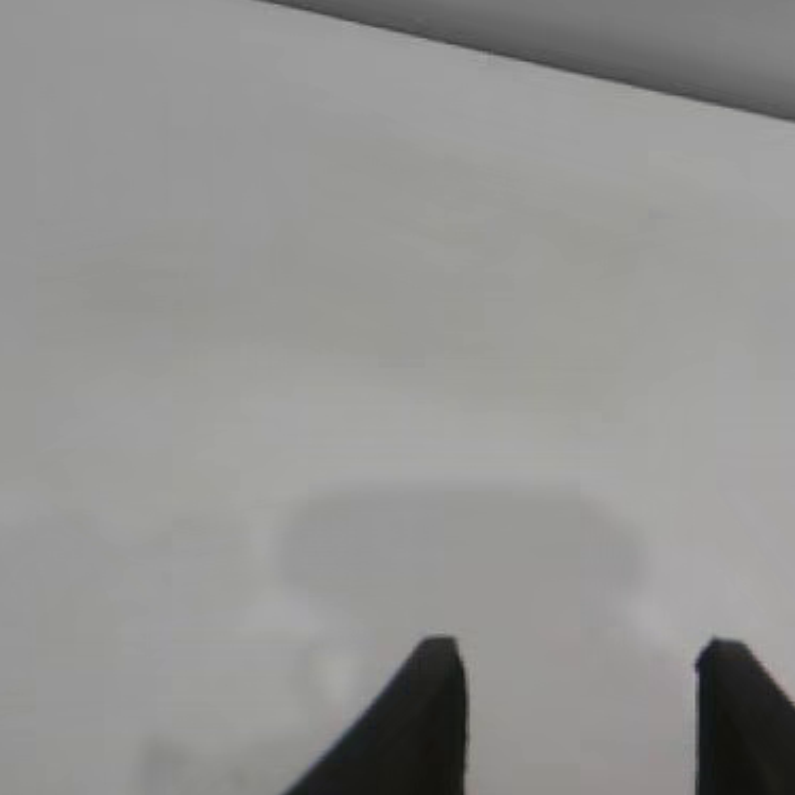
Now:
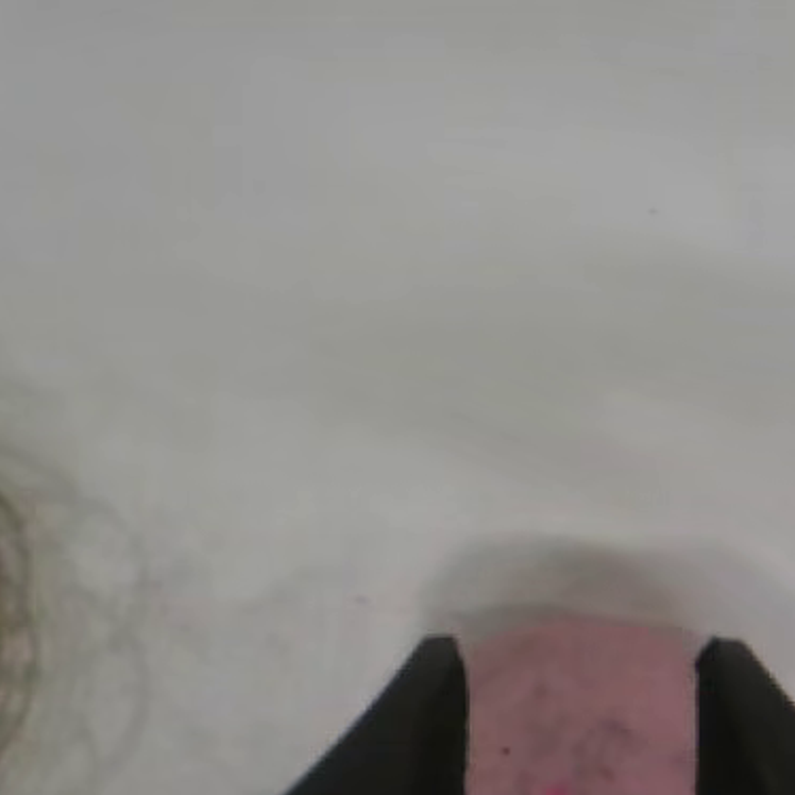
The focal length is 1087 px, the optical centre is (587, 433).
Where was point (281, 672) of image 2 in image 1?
out of view
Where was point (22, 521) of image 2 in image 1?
out of view
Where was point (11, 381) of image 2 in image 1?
out of view
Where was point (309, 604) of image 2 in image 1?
out of view
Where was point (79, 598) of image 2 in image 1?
out of view
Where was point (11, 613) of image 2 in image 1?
out of view
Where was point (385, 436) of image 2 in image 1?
out of view
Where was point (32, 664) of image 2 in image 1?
out of view
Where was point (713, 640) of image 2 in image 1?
on the gripper
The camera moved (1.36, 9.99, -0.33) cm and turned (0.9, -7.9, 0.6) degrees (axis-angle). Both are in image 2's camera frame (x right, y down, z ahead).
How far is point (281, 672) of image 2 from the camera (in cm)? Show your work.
Match in image 1: out of view, so can't triangulate
Estimated depth ≈ 23.7 cm
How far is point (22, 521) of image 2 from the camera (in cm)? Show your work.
Match in image 1: out of view, so can't triangulate
Estimated depth ≈ 24.8 cm
